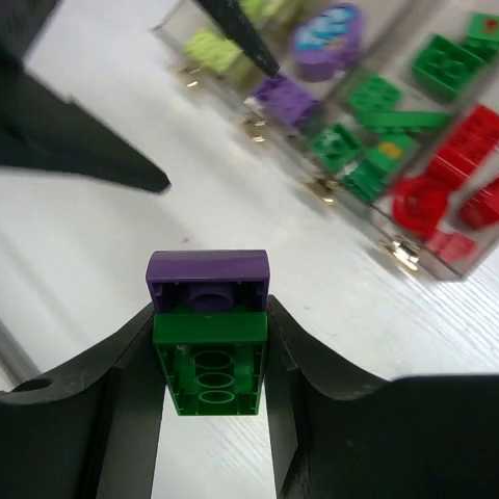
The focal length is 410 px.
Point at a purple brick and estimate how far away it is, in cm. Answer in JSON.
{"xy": [287, 101], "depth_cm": 35.7}
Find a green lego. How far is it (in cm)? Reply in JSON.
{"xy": [444, 67], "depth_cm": 32.2}
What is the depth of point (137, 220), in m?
0.411
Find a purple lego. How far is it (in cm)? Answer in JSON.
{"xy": [200, 281], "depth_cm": 10.9}
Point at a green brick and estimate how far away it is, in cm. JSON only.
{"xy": [377, 94], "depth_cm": 33.6}
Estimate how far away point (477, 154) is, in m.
0.292
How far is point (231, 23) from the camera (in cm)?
14.5
